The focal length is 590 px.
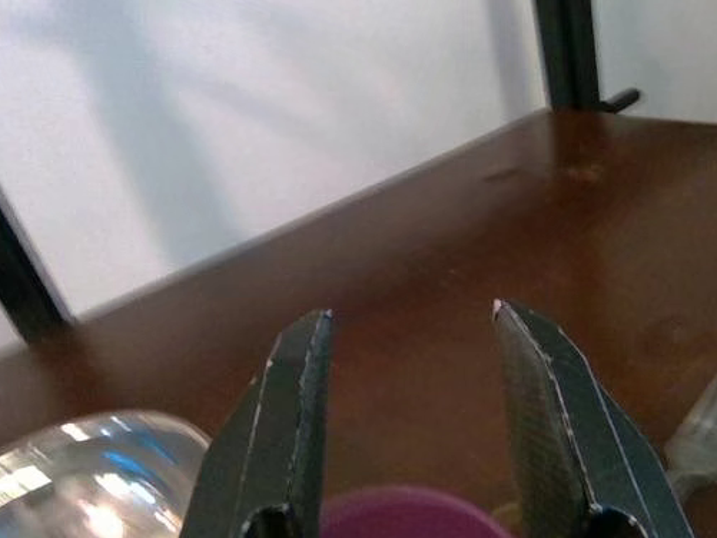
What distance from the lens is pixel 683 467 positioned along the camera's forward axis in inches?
9.61

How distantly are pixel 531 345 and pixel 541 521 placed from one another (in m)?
0.02

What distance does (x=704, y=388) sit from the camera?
10.96 inches

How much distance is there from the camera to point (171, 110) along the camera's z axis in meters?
0.59

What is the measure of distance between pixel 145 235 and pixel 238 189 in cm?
10.8

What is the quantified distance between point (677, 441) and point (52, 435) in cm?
29.2

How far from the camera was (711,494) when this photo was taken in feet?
0.77

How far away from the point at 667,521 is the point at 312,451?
4.3 centimetres

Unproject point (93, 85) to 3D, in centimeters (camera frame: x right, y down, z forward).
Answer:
(-24.7, -17.2, 54.5)

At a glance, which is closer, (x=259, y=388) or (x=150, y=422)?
(x=259, y=388)

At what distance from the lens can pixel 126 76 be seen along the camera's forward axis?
1.828 feet

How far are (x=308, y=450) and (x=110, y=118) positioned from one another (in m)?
0.56

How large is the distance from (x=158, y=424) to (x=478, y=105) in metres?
0.61

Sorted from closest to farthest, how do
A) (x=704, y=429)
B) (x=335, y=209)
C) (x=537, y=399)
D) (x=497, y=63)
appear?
1. (x=537, y=399)
2. (x=704, y=429)
3. (x=335, y=209)
4. (x=497, y=63)

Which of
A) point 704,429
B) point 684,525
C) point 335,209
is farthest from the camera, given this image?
point 335,209

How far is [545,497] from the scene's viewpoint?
0.08 m

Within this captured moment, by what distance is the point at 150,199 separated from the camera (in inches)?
23.61

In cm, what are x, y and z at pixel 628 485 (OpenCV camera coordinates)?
(3.1, 2.5, 6.8)

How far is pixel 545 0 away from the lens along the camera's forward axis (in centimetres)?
71.7

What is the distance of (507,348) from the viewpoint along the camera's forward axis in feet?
0.33

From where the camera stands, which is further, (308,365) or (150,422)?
(150,422)

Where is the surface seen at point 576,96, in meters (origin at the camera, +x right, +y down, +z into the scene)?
(0.286, -0.228, 0.761)

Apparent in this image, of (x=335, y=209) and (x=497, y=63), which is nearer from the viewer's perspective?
(x=335, y=209)
